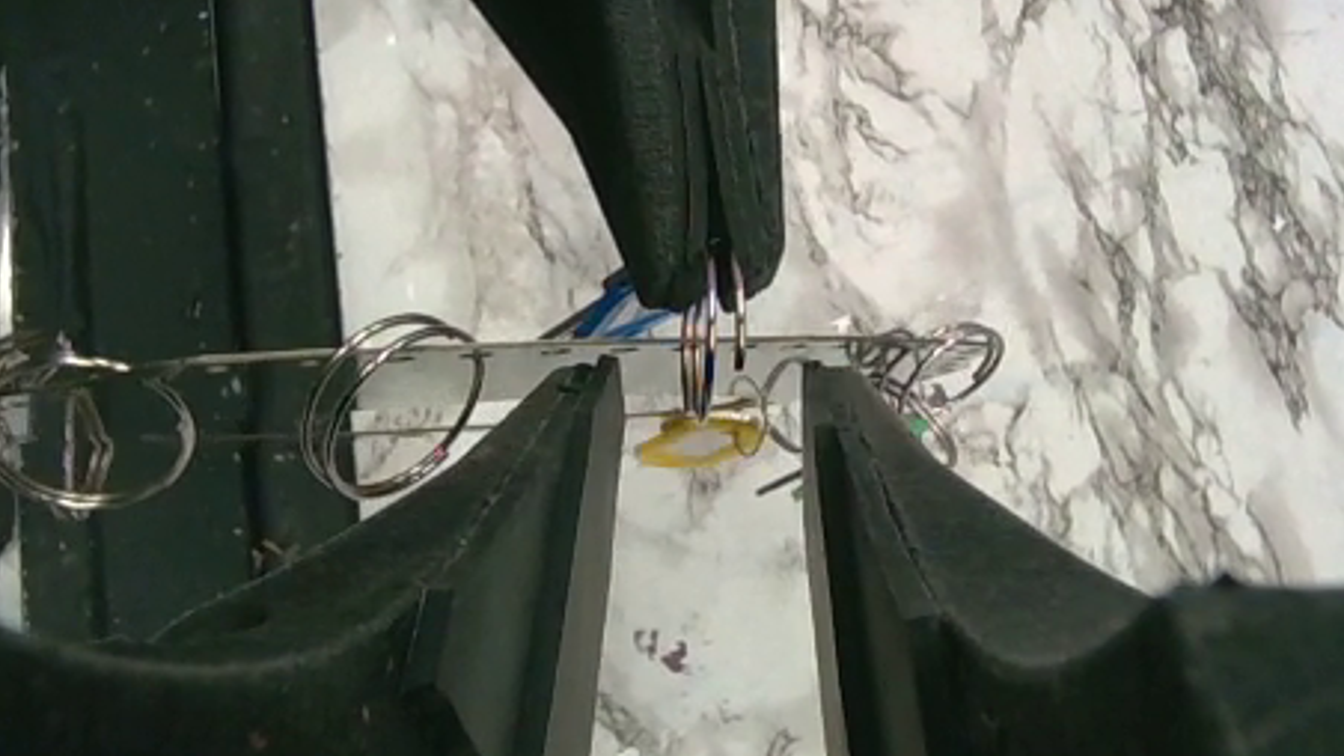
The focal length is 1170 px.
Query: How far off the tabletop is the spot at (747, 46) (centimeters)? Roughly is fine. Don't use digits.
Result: Twenty-seven centimetres.
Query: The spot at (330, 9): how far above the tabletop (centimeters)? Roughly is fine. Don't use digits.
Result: Zero centimetres.
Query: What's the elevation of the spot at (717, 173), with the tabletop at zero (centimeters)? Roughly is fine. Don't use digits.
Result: Twenty-seven centimetres.
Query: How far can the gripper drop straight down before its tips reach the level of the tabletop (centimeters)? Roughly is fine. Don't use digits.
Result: Twenty-five centimetres.
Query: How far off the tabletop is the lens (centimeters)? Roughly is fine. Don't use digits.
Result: Thirty-nine centimetres.
